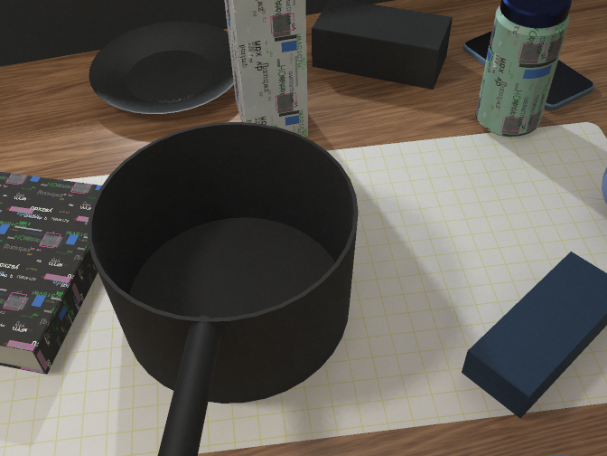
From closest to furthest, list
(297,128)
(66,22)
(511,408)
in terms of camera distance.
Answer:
(511,408) → (297,128) → (66,22)

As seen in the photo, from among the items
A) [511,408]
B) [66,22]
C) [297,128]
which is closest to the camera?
[511,408]

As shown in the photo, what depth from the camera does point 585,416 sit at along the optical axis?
53.8 centimetres

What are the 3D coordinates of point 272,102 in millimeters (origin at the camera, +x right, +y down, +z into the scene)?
(-31, -125, 709)

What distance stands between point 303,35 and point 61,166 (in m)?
0.284

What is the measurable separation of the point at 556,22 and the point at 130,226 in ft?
1.366

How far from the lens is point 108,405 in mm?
548

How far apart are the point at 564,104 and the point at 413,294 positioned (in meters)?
0.307

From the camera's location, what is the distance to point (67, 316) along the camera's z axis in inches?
23.16

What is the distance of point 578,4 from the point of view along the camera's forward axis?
0.907 metres

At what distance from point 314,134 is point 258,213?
13.5 cm

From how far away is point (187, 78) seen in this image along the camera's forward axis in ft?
2.690

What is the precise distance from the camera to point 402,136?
2.462ft

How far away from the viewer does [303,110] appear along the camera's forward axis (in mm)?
726

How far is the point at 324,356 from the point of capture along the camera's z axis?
22.15 inches

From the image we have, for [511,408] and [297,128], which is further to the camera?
[297,128]

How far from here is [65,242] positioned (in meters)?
0.615

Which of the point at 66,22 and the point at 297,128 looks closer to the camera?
the point at 297,128

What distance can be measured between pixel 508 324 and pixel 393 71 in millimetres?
355

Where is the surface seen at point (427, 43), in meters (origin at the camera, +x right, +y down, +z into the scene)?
(0.133, -0.197, 0.769)

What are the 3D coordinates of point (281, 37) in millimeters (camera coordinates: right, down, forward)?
(-20, -175, 657)

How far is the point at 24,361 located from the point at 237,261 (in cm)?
19.6
